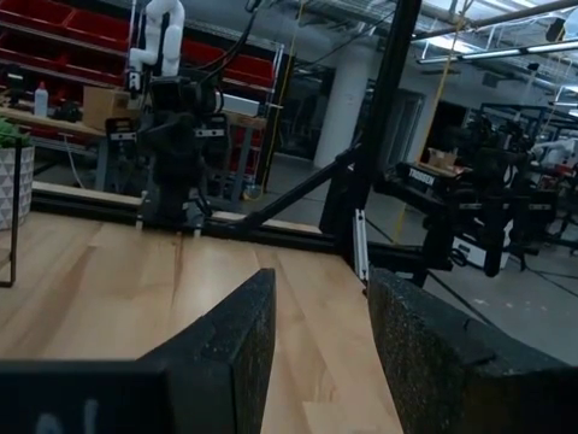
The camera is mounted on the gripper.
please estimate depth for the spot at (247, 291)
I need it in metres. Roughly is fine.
0.09 m
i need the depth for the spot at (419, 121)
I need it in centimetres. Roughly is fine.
500 cm
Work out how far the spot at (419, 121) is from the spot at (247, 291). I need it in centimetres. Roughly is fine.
534 cm
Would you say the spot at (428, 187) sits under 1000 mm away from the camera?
yes
